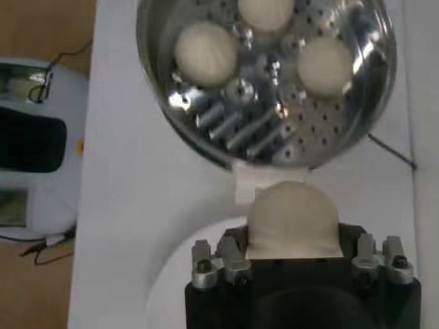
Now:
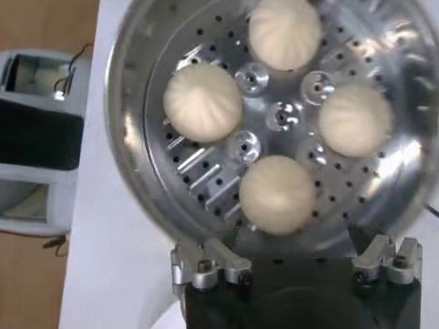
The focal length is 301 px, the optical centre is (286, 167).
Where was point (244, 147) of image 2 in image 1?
[240, 90]
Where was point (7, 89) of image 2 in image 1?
out of view
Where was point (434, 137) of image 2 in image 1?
[384, 68]
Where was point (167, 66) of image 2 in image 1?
[173, 29]
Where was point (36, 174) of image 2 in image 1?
[16, 177]
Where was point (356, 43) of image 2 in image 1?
[321, 11]
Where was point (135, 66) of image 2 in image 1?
[153, 22]
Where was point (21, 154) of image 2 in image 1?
[0, 155]
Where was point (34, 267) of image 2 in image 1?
[7, 281]
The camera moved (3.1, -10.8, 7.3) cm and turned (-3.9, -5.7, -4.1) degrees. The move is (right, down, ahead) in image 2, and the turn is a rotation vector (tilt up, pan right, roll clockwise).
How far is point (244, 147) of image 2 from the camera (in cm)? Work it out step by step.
Same point in image 1: (240, 90)
Lens distortion: small
With the camera's turn undone = (240, 90) rotated by (3.9, 5.7, 4.1) degrees = (276, 67)
Parallax in y = 67 - 147 = -80 px
Pixels from centre = 67 - 167 = -100 px
Depth = (focal length · move down - pixels from centre · move ahead) / parallax = (301 · (-10.8) - (-100) · 7.3) / (-80) = (-3250.8 - (-730)) / (-80) = -2520.8 / (-80) = 31.5 cm
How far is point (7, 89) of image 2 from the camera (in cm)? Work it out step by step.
Same point in image 1: out of view, so can't triangulate
Depth by eye ≈ 97.2 cm
